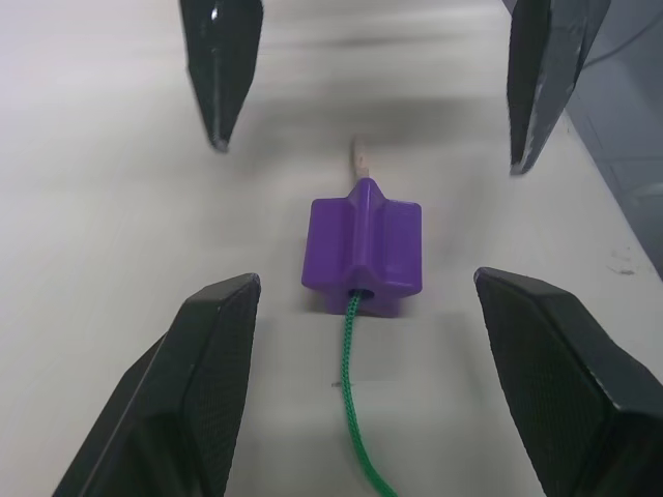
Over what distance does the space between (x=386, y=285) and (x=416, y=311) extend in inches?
0.79

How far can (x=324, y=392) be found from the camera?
10.2 centimetres

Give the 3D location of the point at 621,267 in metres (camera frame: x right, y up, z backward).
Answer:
(0.084, -0.006, -0.117)

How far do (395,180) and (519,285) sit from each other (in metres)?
0.069

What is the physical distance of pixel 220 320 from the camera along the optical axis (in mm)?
70

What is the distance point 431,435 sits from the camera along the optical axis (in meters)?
0.094

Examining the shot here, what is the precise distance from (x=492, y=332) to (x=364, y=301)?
3.2 centimetres

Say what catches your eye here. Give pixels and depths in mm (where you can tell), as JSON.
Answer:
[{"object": "lace", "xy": [350, 413]}, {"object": "small ridged block", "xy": [363, 245], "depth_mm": 98}]

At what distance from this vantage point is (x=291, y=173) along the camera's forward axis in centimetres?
14.6

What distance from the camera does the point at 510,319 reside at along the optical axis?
0.269ft

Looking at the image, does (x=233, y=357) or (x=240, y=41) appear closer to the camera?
(x=233, y=357)

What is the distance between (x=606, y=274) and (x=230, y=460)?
0.110m

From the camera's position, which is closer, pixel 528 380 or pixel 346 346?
pixel 528 380

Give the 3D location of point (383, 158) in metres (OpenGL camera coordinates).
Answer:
(0.019, 0.032, -0.146)

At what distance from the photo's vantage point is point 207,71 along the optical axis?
97mm

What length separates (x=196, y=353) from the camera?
62mm

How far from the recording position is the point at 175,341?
0.065 metres
